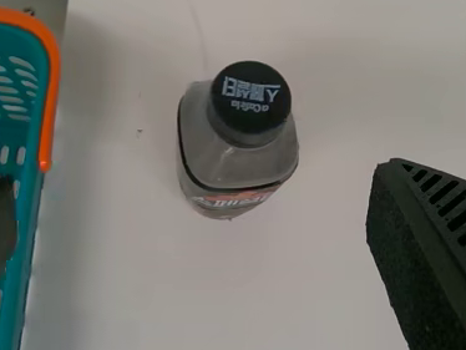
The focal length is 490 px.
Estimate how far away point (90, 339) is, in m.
0.338
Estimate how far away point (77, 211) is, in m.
0.366
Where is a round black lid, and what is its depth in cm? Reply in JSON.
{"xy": [252, 96], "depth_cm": 23.0}
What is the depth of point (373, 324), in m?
0.362
